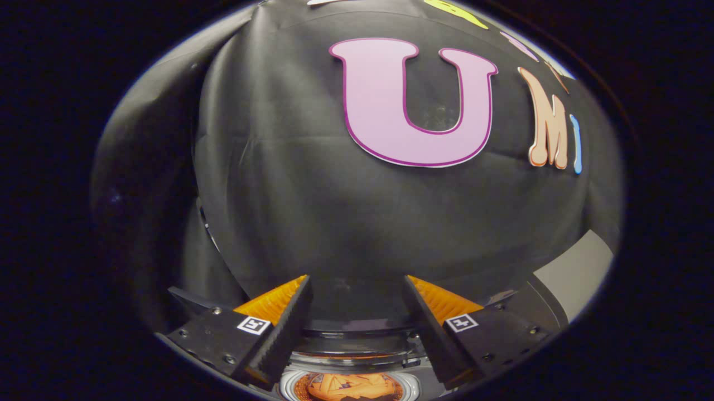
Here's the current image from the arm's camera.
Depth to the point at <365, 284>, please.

0.365 m

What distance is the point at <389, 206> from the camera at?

0.316 m

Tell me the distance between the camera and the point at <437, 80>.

0.206 m

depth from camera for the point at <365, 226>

0.331 m

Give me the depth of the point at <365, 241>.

0.342 m

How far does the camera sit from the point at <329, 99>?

0.235 m

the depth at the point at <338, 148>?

0.275 m

